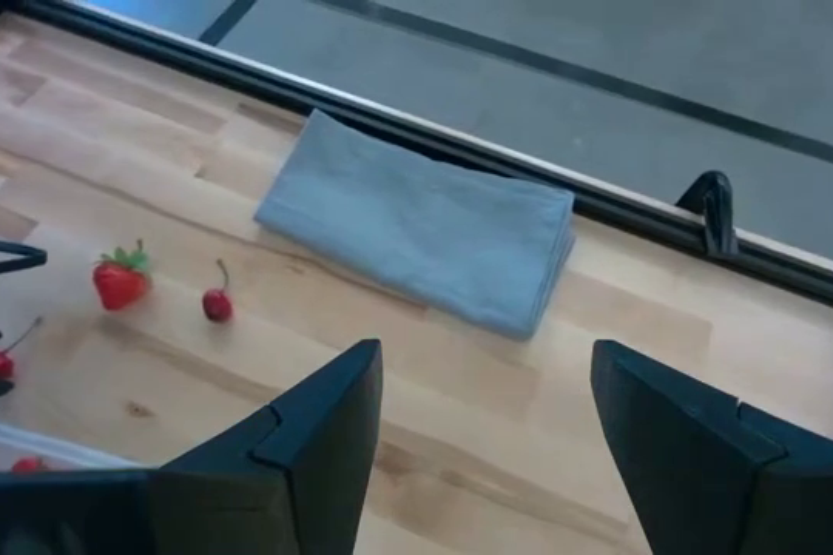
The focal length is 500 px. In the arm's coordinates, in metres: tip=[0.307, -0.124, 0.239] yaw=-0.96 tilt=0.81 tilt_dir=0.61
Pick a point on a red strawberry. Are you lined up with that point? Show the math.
Red strawberry: at (121, 278)
Spot straight below the gripper: (465, 468)
Gap right in the picture ≈ -0.248 m
Gap up in the picture ≈ 0.122 m
Picture right, in the arm's axes = (cos(yaw), sin(yaw)) = (cos(-0.96), sin(-0.96)) = (0.574, -0.819)
Picture up, in the arm's axes = (-sin(yaw), cos(yaw)) = (0.819, 0.574)
Move = gap right * picture right + gap up * picture up = -0.248 * (0.574, -0.819) + 0.122 * (0.819, 0.574) = (-0.042, 0.273) m
New position = tip + move = (0.307, -0.124) + (-0.042, 0.273) = (0.265, 0.149) m
Distance to move = sqrt((-0.042)^2 + 0.273^2) = 0.276 m
Lined up (within 0.02 m)? 0.276 >= 0.02, so no
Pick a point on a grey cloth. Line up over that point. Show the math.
Grey cloth: at (457, 236)
Spot straight below the gripper: (465, 468)
Gap right in the picture ≈ -0.005 m
Gap up in the picture ≈ 0.176 m
Picture right, in the arm's axes = (cos(yaw), sin(yaw)) = (cos(-0.96), sin(-0.96)) = (0.574, -0.819)
Picture up, in the arm's axes = (-sin(yaw), cos(yaw)) = (0.819, 0.574)
Move = gap right * picture right + gap up * picture up = -0.005 * (0.574, -0.819) + 0.176 * (0.819, 0.574) = (0.141, 0.105) m
New position = tip + move = (0.307, -0.124) + (0.141, 0.105) = (0.448, -0.019) m
Distance to move = sqrt(0.141^2 + 0.105^2) = 0.176 m
Lined up before moving (within 0.02 m)? 0.176 >= 0.02, so no
